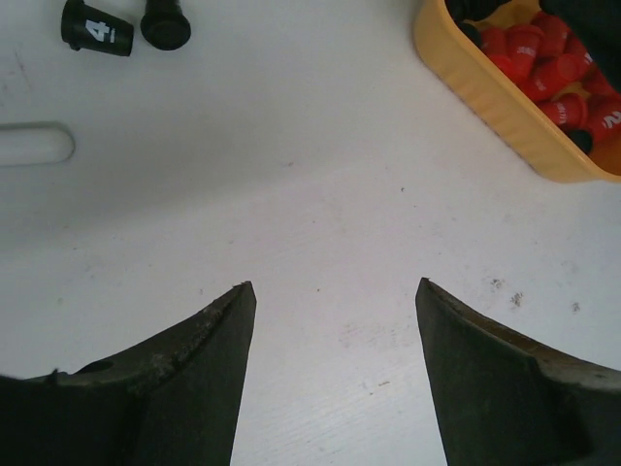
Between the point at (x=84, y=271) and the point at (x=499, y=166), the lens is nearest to the point at (x=84, y=271).
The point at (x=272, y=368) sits 305 millimetres from the camera.
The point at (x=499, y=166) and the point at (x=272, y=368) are 276 millimetres apart.
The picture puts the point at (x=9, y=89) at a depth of 281 millimetres.
